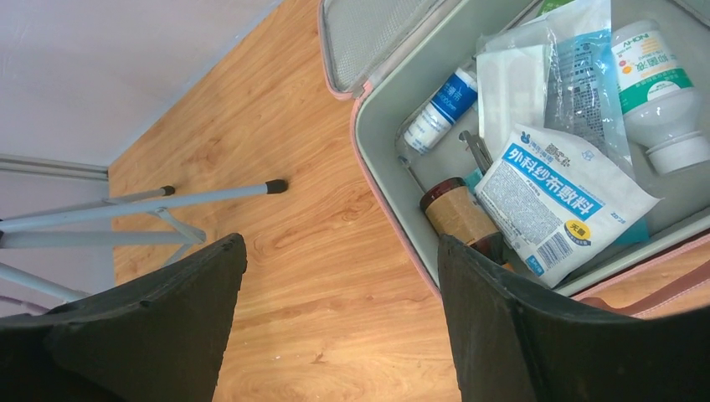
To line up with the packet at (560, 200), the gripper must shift right.
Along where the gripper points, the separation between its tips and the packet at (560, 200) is 0.07 metres.
